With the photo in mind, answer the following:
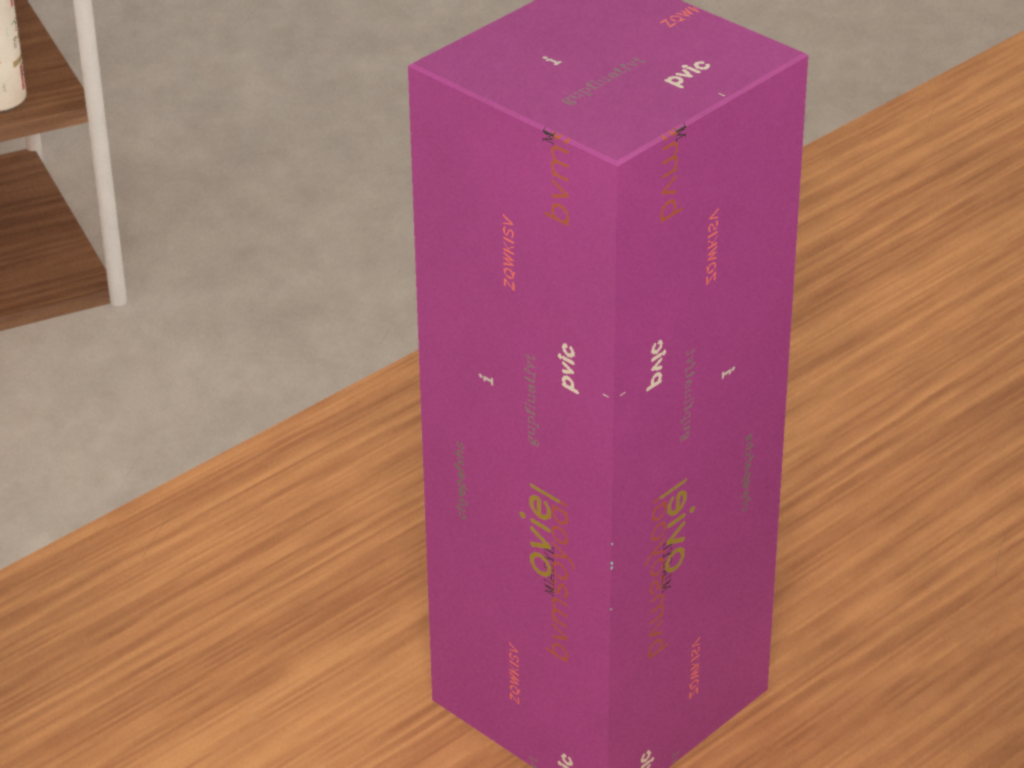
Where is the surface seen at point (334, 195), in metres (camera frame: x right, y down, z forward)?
(-0.177, -0.188, 2.632)

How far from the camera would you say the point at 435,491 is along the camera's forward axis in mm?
695

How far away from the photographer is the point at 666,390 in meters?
0.64

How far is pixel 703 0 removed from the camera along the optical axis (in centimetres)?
295.3

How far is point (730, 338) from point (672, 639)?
9.0 cm

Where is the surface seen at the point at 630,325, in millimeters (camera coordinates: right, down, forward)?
(28, -14, 616)

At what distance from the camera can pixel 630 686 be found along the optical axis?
68.7 centimetres

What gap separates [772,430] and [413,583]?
14.7 centimetres

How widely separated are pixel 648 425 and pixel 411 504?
0.621 ft

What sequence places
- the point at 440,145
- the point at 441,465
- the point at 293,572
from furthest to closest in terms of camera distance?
the point at 293,572 > the point at 441,465 > the point at 440,145

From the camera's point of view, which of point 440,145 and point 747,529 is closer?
point 440,145

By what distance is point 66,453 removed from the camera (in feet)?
7.54

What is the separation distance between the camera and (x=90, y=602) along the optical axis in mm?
780

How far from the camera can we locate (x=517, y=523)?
675 mm

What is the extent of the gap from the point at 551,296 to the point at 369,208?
2.00m

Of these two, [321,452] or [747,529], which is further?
[321,452]

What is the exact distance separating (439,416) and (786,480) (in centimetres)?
18.0

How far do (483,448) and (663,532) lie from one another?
50 millimetres

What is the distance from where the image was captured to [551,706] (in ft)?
2.30

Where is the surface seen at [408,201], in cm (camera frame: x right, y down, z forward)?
(-10.3, -18.2, 262.1)

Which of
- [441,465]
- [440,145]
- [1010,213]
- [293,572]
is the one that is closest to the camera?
[440,145]

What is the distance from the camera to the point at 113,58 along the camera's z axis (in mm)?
2860

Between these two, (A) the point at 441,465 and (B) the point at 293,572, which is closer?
(A) the point at 441,465
